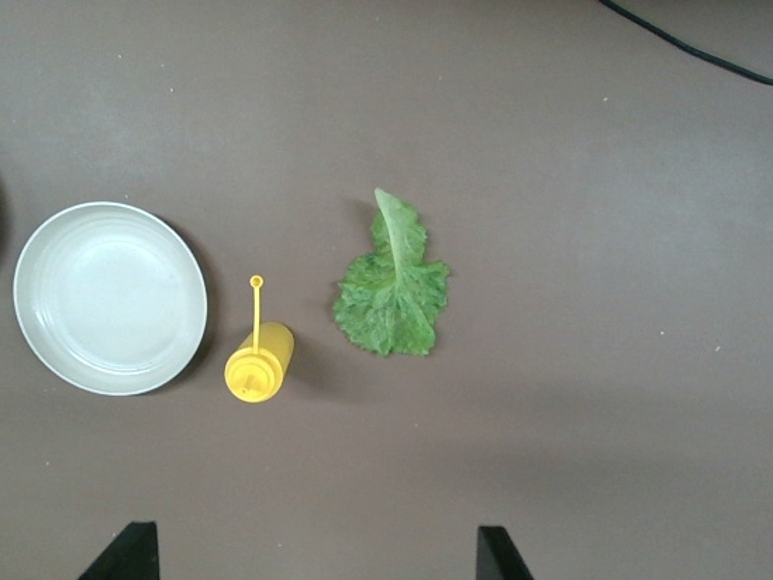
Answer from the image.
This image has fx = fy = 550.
Right or left: which direction should I push the yellow squeeze bottle near x=256, y=366 to close its gap with the photo's centre line?
right
If the leaf and the yellow squeeze bottle near x=256, y=366 were both pushed rightward across the camera's view, which of the leaf or the yellow squeeze bottle near x=256, y=366 would be in the lead?
the leaf
